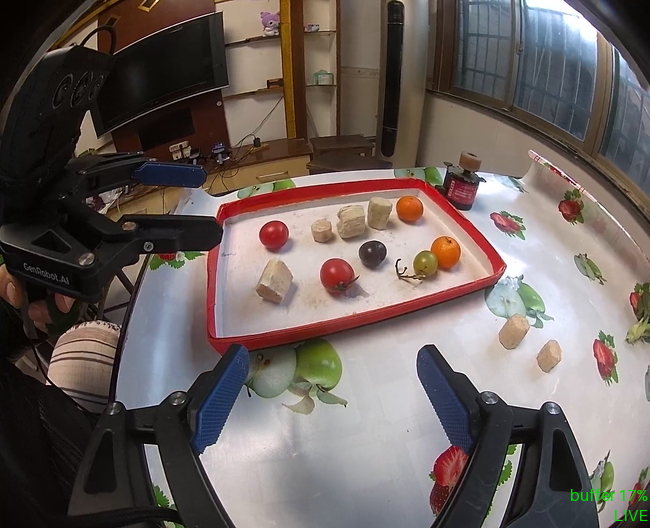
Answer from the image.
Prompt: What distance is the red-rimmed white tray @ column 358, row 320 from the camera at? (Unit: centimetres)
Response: 19.3 centimetres

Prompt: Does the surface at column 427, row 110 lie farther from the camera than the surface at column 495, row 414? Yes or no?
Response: Yes

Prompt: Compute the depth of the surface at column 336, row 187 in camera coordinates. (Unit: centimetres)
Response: 33.1 centimetres

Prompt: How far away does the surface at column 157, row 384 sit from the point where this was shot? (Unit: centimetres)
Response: 16.9 centimetres

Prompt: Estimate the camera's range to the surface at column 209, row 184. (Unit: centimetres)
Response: 155.4 centimetres

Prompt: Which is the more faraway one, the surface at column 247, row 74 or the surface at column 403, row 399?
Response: The surface at column 247, row 74

